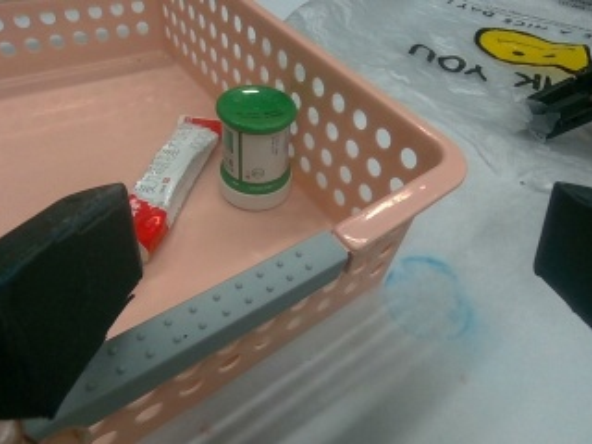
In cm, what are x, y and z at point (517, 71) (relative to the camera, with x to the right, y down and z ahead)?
(20.9, -14.2, 36.6)

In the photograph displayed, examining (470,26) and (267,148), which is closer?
(267,148)

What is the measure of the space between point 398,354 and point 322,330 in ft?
0.12

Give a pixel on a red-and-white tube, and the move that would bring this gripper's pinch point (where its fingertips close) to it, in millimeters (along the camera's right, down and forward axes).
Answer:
(169, 174), offset (-77, -20, 108)

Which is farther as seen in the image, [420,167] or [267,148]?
[267,148]

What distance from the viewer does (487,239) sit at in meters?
0.23

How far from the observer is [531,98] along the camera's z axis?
0.965 ft

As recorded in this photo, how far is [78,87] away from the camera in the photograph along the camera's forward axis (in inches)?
11.44

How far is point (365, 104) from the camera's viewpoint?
0.558 feet

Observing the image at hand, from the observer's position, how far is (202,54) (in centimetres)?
27.8

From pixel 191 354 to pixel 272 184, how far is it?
0.13 meters

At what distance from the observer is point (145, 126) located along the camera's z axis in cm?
26.9

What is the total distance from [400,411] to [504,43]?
0.40 m

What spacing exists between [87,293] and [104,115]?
238mm

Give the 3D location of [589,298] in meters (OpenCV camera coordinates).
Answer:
(0.055, 0.015, 0.072)

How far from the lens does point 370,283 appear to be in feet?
0.63

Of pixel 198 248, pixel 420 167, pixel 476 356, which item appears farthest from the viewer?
pixel 198 248

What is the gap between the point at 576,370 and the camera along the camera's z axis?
0.585ft

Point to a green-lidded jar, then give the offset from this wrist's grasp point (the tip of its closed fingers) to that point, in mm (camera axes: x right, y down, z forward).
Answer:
(256, 147), offset (-30, -32, 89)
